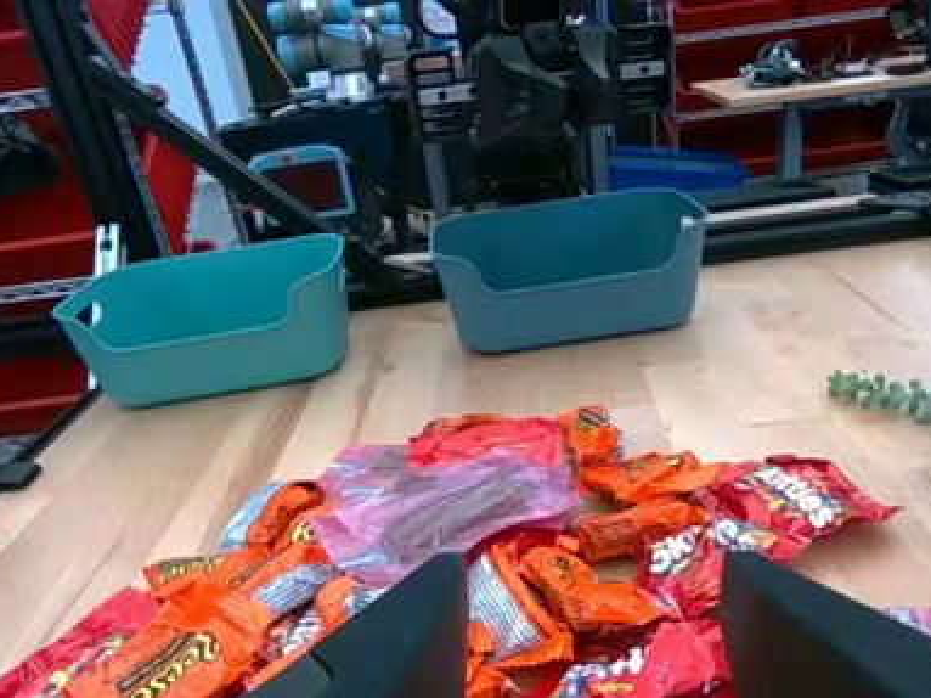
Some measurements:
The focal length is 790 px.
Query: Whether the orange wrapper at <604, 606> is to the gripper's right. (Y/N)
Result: Y
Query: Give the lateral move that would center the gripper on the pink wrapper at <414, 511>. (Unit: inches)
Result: left by 2.5
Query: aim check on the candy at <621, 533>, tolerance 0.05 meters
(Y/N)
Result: N
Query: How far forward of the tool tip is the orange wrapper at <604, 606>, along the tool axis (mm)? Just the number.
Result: 156
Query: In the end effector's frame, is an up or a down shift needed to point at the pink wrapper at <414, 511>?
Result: down
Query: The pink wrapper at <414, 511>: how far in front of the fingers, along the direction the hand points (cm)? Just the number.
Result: 23.5
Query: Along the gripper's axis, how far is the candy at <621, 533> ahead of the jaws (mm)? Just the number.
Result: 209
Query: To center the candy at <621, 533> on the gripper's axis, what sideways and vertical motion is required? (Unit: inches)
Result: right by 1.2 and down by 3.9
